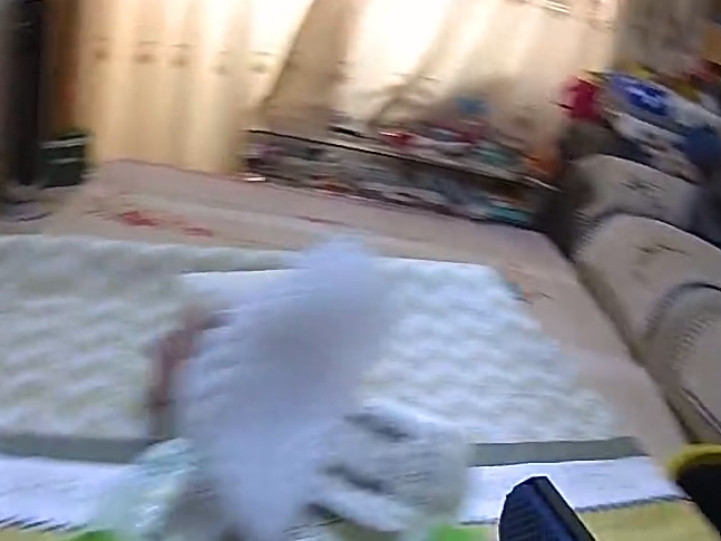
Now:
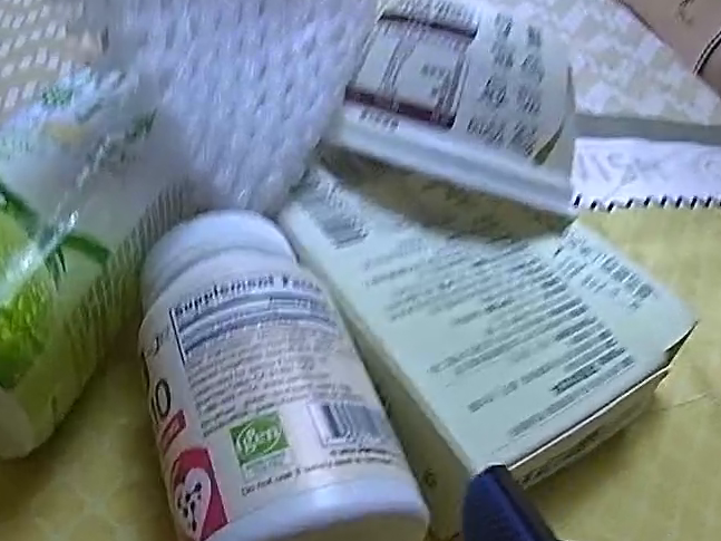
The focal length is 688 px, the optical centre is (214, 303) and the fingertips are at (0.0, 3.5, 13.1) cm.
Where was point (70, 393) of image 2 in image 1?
out of view
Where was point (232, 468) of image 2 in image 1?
out of view
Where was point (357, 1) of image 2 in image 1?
[340, 404]
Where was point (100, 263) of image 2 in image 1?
out of view
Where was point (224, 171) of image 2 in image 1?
[255, 521]
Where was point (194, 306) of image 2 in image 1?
out of view
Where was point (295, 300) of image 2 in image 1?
out of view
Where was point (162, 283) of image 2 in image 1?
out of view
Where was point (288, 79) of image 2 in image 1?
[295, 465]
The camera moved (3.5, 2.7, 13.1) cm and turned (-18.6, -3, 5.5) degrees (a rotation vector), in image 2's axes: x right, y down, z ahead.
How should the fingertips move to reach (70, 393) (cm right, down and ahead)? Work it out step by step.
In image 1: out of view, so can't triangulate
Depth ≈ 15.6 cm
Right of the camera = (x − centre x) × depth ÷ focal length = (70 − 214) × 15.6 ÷ 688 = -3.3 cm
Down from the camera = (y − centre y) × depth ÷ focal length = (393 − 303) × 15.6 ÷ 688 = 2.0 cm
Offset = (right, down, depth) − fingertips = (-3.3, 2.0, 15.6) − (0.0, 3.5, 13.1) = (-3.3, -1.5, 2.5) cm
Would the fingertips close on that exact spot? no
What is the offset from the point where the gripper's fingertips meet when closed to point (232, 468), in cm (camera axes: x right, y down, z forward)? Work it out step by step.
In image 1: out of view, so can't triangulate
Depth ≈ 11.5 cm
Right of the camera = (x − centre x) × depth ÷ focal length = (232 − 214) × 11.5 ÷ 688 = 0.3 cm
Down from the camera = (y − centre y) × depth ÷ focal length = (468 − 303) × 11.5 ÷ 688 = 2.8 cm
Offset = (right, down, depth) − fingertips = (0.3, 2.8, 11.5) − (0.0, 3.5, 13.1) = (0.3, -0.7, -1.6) cm
Would the fingertips close on that exact spot? maybe
